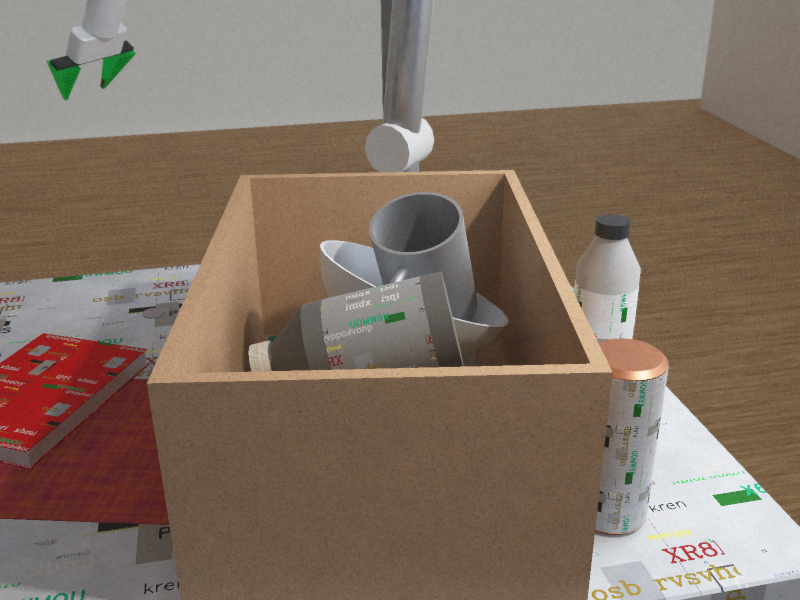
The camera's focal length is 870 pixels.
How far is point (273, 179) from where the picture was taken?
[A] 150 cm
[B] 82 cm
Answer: [B]
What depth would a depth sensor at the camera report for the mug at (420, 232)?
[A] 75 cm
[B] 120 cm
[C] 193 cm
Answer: [A]
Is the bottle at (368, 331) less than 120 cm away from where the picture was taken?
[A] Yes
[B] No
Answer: [A]
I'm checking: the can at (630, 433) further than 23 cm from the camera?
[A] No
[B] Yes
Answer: [B]
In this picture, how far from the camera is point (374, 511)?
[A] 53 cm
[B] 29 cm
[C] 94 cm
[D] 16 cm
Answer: [A]
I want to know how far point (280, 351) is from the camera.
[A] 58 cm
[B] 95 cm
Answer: [A]
